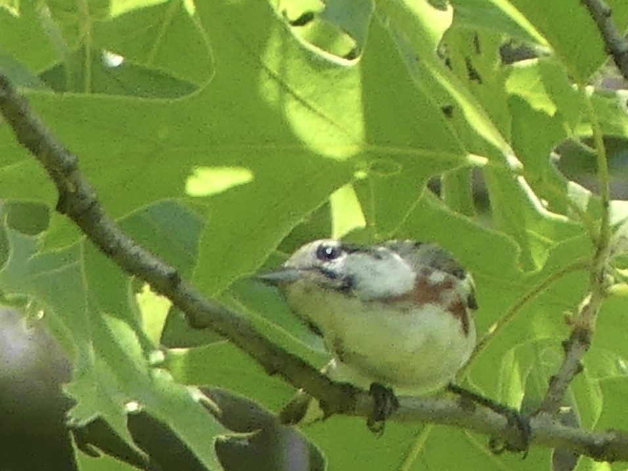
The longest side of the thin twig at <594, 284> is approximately 7.7cm.
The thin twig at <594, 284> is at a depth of 44.0cm.
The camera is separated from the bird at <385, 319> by 42.4cm.
